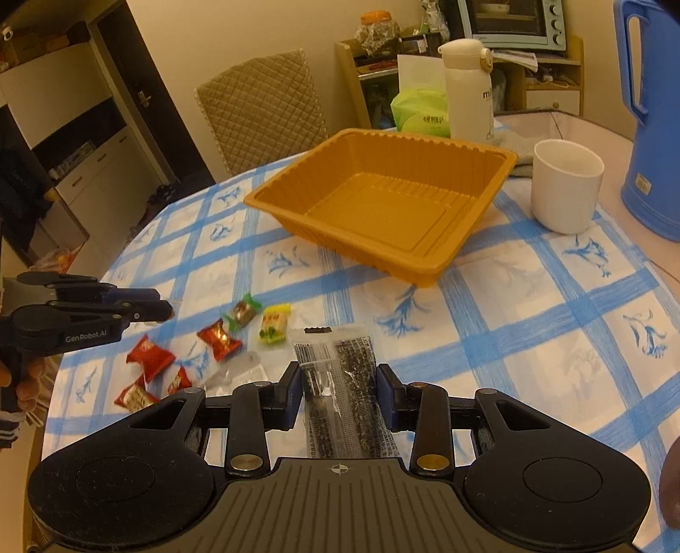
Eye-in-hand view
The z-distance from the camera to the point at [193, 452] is 5.6 cm.
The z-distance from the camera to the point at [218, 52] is 95.4 cm.
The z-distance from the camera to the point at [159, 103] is 229.8 cm.
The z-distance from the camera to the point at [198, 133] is 121.2 cm.
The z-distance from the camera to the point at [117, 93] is 197.2 cm.
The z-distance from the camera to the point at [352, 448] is 12.0 cm.
